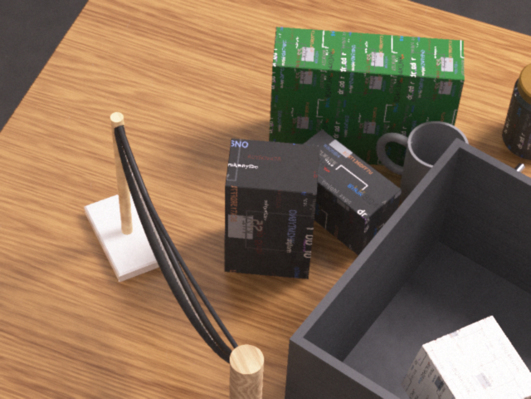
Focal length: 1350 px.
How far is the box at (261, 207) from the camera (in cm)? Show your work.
True span ≈ 9.2 cm
Opposite edges: (225, 204), (314, 212)
Apparent span = √((314 - 225)² + (212 - 204)²) = 89 px
Depth = focal length × true span / apparent span = 1350 × 9.2 / 89 = 139.6 cm
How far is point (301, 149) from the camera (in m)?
1.398
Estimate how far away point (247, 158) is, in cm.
138.8
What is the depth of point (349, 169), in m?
1.491
